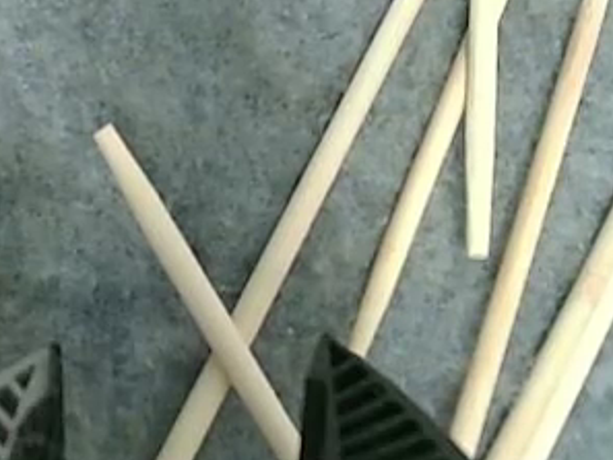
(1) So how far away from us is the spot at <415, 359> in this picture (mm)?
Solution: 178 mm
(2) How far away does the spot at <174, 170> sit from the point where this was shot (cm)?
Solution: 16.5 cm
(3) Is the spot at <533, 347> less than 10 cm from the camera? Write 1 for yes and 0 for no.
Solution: 0
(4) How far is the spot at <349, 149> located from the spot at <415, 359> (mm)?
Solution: 40 mm
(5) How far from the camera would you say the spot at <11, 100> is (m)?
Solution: 0.157 m
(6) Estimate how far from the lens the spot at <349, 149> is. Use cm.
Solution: 17.7 cm
